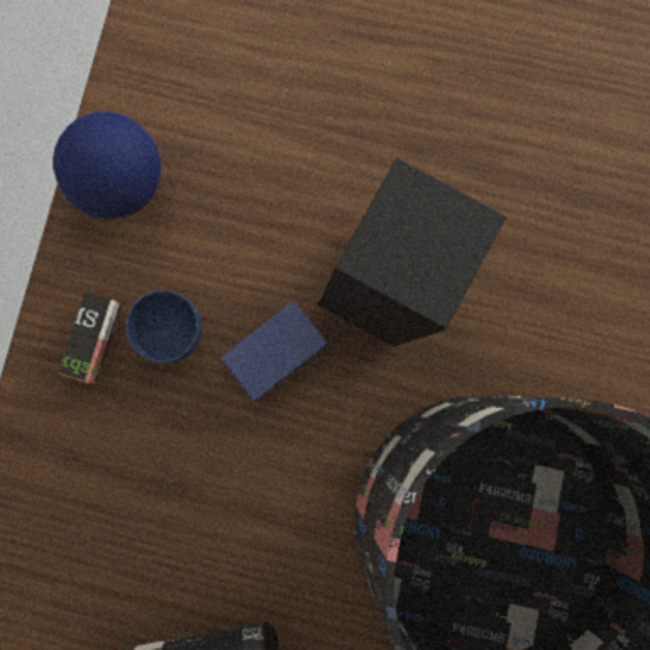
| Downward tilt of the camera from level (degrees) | 84 |
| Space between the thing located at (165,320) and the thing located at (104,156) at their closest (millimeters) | 50 |
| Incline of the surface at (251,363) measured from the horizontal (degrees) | 0 |
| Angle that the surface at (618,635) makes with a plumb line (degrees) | 0 |
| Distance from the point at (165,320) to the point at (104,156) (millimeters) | 113 |
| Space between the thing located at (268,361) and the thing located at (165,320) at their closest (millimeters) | 18 |
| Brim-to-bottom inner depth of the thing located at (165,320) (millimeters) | 21 |
